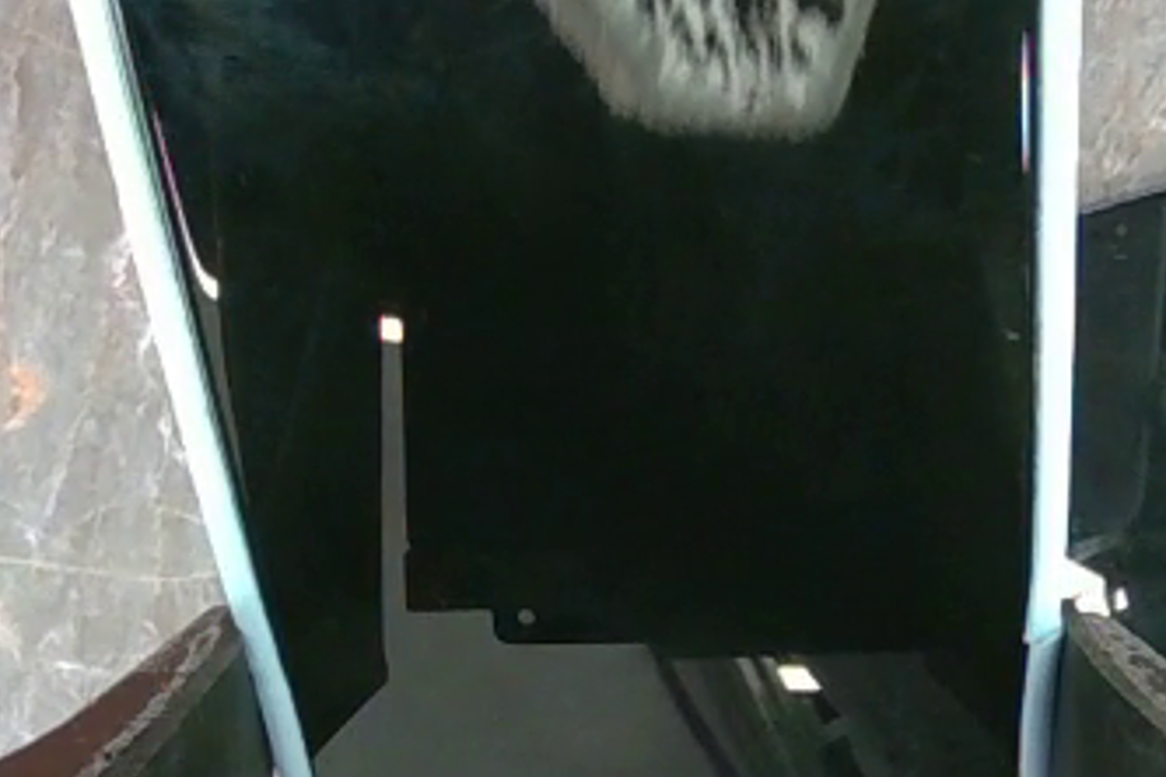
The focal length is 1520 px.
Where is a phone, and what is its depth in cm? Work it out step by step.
Location: (618, 379)
Endpoints: (170, 372), (1070, 365)
Span in pixels = sqrt((1070 - 170)^2 + (372 - 365)^2) = 900 px
Actual span ≈ 7.5 cm
Distance from the camera = focal length * actual span / span in pixels = 1520 * 7.5 / 900 = 12.7 cm
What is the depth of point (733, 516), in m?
0.131
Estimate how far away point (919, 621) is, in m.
0.137
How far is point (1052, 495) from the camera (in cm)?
13.2
